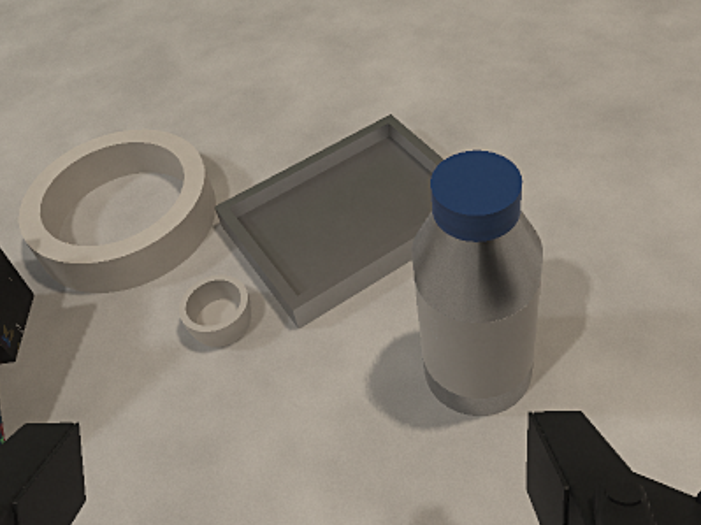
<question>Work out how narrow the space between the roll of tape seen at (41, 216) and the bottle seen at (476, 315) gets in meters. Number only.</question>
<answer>0.137</answer>
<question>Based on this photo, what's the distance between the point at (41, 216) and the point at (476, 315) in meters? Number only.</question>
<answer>0.248</answer>
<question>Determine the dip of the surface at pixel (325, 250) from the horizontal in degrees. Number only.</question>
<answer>0</answer>
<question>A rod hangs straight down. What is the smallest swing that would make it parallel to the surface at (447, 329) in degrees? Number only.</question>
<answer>0</answer>
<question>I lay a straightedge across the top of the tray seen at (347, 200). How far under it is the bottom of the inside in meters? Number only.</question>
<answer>0.010</answer>
